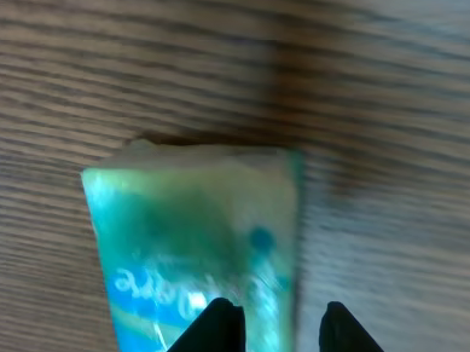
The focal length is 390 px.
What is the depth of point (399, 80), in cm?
10.4
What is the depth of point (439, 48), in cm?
10.1
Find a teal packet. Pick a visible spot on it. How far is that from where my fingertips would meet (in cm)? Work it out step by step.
Where the fingertips would meet: pixel (274, 320), depth ~ 9.5 cm
Teal packet: pixel (195, 203), depth ~ 10.0 cm
Forward = object depth - fingertip depth = 10.0 - 9.5 = 0.5 cm
Right of the fingertips ~ -2.0 cm
Down from the fingertips ~ -2.8 cm
Straight-line distance = sqrt(forward**2 + right**2 + down**2) = sqrt(0.5**2 + (-2.0)**2 + (-2.8)**2) = 3.5 cm
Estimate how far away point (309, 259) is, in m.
0.127
